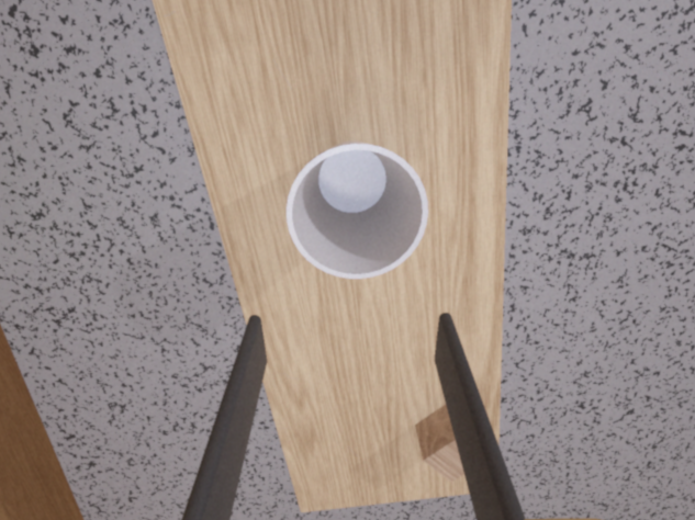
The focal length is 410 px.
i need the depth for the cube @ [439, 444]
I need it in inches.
14.7 inches

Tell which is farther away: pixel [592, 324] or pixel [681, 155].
pixel [592, 324]

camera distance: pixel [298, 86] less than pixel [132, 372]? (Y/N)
Y

